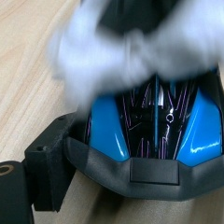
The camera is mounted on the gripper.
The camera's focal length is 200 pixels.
<question>Is the computer mouse at pixel column 155, row 135 less than 4cm from the camera? Format: JSON</question>
<answer>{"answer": false}</answer>
<question>the depth at the spot at pixel column 107, row 54? Use cm. Format: JSON</question>
<answer>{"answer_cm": 6.5}</answer>
<question>I want to know how far the spot at pixel column 88, row 48 is from the camera. Use cm. Format: JSON</question>
<answer>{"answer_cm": 6.4}</answer>
<question>Now find how far the computer mouse at pixel column 155, row 135 is from the spot at pixel column 219, row 86. Use cm. Format: JSON</question>
<answer>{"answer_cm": 3.3}</answer>
<question>how far away is the spot at pixel column 133, row 41 from the camera in this shot
Use cm. Format: JSON</question>
<answer>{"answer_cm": 6.6}</answer>
<question>Could you estimate how far the spot at pixel column 219, row 86 is from the camera? Use cm. Format: JSON</question>
<answer>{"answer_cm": 7.5}</answer>
<question>I'd like to know which is nearer the camera: the spot at pixel column 109, row 24 or the spot at pixel column 55, row 96. Format: JSON</question>
<answer>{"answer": "spot at pixel column 109, row 24"}</answer>
<question>Give the depth of the spot at pixel column 46, row 95 relative to the camera. Use cm. Format: JSON</question>
<answer>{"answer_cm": 12.4}</answer>
